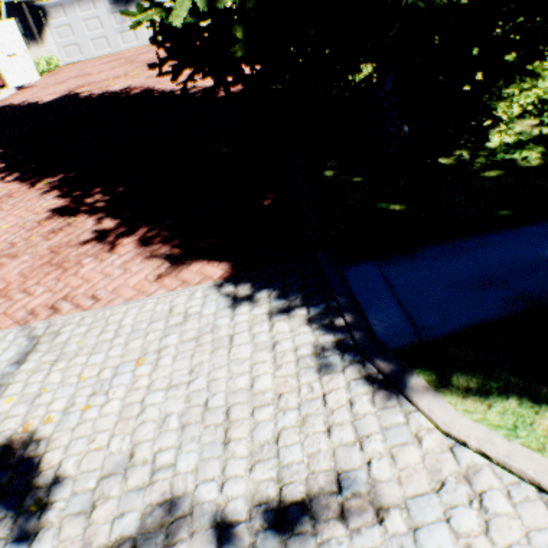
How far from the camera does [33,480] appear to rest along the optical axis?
139 inches

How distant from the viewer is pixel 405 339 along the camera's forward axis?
12.1 feet

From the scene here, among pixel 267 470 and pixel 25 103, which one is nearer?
pixel 267 470

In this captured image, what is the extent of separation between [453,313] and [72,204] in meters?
6.26

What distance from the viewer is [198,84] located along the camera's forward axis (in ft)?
37.7

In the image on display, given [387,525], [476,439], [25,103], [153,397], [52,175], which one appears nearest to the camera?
[387,525]

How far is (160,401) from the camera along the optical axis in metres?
3.83

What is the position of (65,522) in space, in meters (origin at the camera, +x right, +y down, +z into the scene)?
(-1.31, 1.53, 3.21)

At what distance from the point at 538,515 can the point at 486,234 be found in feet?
8.76

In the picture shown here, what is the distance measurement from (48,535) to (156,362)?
142 centimetres

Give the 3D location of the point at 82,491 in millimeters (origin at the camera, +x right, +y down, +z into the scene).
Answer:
(-1273, 1412, 3363)

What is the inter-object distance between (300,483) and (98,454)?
4.98 ft

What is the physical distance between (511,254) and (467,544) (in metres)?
2.56

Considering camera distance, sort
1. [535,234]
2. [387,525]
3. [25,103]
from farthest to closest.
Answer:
1. [25,103]
2. [535,234]
3. [387,525]

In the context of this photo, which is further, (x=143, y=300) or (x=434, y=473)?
(x=143, y=300)

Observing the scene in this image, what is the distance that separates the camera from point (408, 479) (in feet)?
9.41

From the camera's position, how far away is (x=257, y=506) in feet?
9.75

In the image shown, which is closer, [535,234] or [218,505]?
[218,505]

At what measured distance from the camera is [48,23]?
21.5 metres

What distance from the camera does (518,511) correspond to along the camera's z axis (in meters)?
2.61

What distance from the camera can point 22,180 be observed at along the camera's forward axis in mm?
8858

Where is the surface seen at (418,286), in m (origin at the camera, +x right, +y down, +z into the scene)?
(1.30, 0.08, 4.16)

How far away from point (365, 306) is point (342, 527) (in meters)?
1.80
